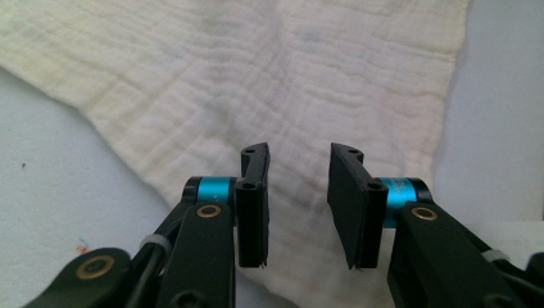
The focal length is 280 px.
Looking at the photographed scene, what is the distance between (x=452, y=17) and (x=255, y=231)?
0.184 m

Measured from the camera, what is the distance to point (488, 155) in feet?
0.410

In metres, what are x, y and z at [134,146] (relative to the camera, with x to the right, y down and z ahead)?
(-0.062, -0.003, 0.125)

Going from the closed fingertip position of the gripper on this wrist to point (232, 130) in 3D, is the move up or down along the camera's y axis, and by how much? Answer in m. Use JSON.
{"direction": "up", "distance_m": 0.019}

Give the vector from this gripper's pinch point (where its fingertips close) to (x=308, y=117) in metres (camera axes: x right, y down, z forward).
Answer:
(0.008, -0.025, 0.020)

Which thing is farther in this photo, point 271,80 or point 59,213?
point 271,80

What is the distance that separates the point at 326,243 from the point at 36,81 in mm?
164

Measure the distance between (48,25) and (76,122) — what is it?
0.081 meters

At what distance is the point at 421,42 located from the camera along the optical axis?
0.159 meters

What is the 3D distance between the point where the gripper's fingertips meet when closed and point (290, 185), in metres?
0.006

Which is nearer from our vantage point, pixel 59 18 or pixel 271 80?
pixel 271 80

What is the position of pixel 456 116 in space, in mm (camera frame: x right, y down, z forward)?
(90, -19, 135)

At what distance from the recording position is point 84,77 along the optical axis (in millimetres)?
145

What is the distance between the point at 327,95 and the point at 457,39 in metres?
0.091

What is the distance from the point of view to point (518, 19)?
17.1 cm

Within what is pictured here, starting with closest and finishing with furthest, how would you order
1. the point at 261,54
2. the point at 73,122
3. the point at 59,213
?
the point at 59,213, the point at 73,122, the point at 261,54

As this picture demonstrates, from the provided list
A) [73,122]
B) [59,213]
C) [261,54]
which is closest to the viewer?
[59,213]

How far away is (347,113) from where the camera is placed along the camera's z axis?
135 mm

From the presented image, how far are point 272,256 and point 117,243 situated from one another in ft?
0.194

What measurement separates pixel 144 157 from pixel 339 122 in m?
0.090

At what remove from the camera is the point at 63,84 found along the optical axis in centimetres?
14.3

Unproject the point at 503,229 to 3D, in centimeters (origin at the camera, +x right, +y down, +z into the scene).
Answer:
(9.2, 3.0, 10.9)

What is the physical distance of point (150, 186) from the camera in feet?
0.381

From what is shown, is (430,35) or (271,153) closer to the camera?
(271,153)

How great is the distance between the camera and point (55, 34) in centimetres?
16.1

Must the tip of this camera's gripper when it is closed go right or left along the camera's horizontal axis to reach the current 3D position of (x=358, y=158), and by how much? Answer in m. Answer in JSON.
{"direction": "right", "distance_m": 0.018}

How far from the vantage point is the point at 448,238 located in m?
0.061
